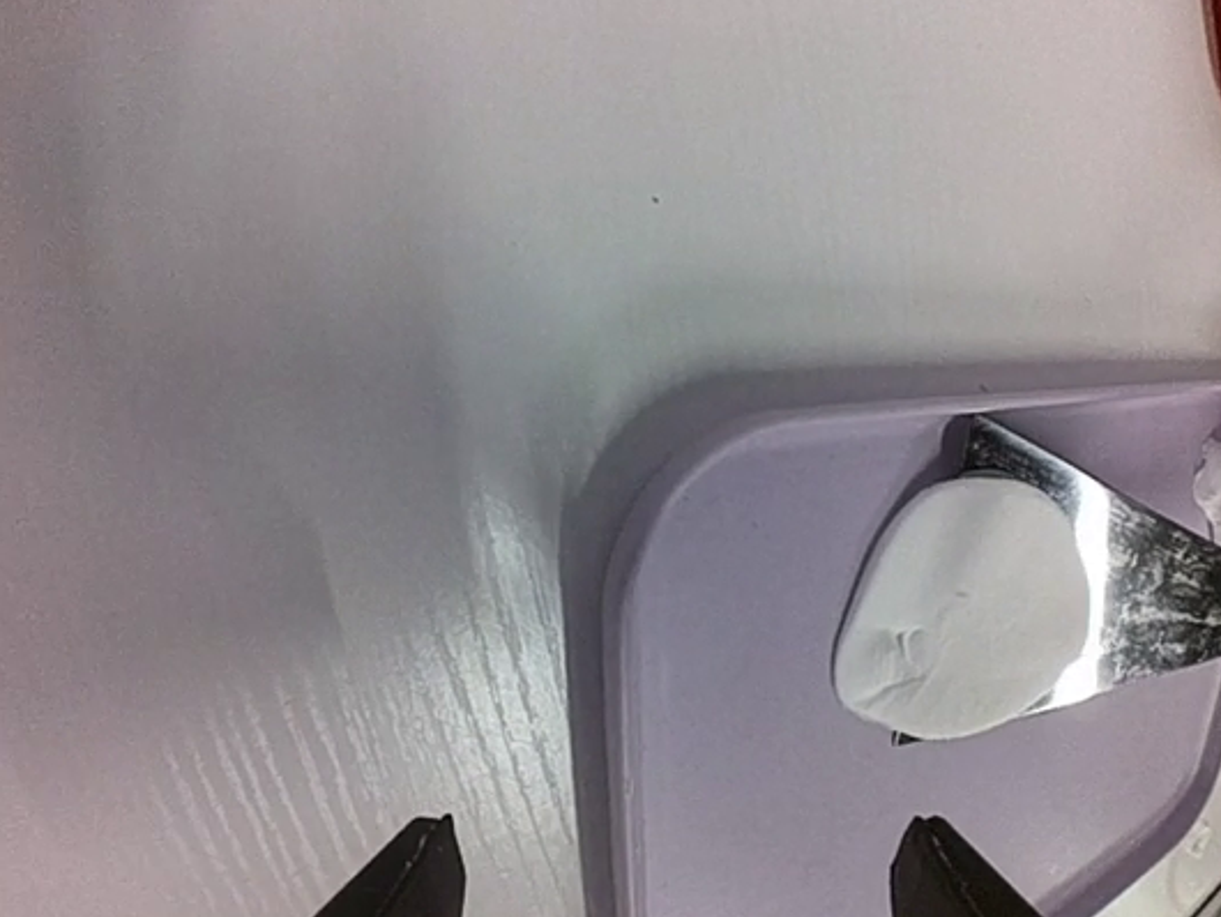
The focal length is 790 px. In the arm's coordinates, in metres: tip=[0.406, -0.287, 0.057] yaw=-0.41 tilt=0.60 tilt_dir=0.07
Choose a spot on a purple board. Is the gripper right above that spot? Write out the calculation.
Purple board: pixel (766, 805)
Where the gripper would land: (539, 693)
Error right in the picture ≈ 0.050 m
Error up in the picture ≈ -0.042 m
Picture right, in the arm's axes = (cos(yaw), sin(yaw)) = (cos(-0.41), sin(-0.41)) = (0.917, -0.399)
Picture up, in the arm's axes = (-sin(yaw), cos(yaw)) = (0.399, 0.917)
Move = error right × picture right + error up × picture up = 0.050 × (0.917, -0.399) + (-0.042) × (0.399, 0.917) = (0.029, -0.058) m
Target = tip + move = (0.406, -0.287) + (0.029, -0.058) = (0.435, -0.345) m
Distance to move = √(0.029² + (-0.058)²) = 0.065 m
Lined up (within 0.02 m)? 0.065 ≥ 0.02, so no
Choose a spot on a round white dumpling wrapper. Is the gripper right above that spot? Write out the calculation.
Round white dumpling wrapper: pixel (971, 609)
Where the gripper would land: (539, 693)
Error right in the picture ≈ 0.098 m
Error up in the picture ≈ 0.001 m
Picture right, in the arm's axes = (cos(yaw), sin(yaw)) = (cos(-0.41), sin(-0.41)) = (0.917, -0.399)
Picture up, in the arm's axes = (-sin(yaw), cos(yaw)) = (0.399, 0.917)
Move = error right × picture right + error up × picture up = 0.098 × (0.917, -0.399) + 0.001 × (0.399, 0.917) = (0.090, -0.038) m
Target = tip + move = (0.406, -0.287) + (0.090, -0.038) = (0.496, -0.325) m
Distance to move = √(0.090² + (-0.038)²) = 0.098 m
Lined up (within 0.02 m)? 0.098 ≥ 0.02, so no
